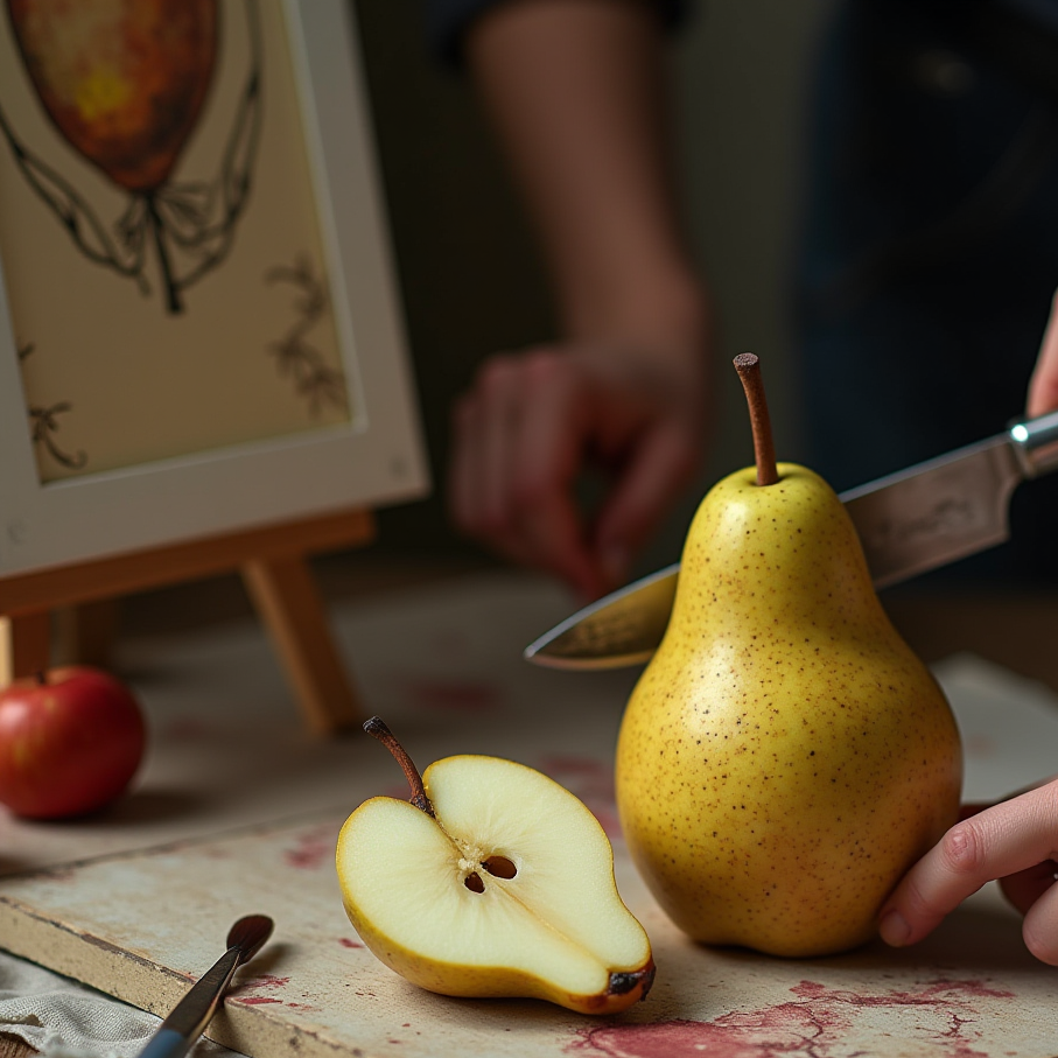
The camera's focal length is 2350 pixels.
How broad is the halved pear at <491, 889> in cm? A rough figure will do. ~5 cm
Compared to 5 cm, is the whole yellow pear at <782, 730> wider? yes
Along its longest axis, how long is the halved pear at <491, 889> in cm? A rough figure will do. ~7 cm
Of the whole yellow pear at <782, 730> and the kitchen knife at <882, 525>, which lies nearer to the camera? the whole yellow pear
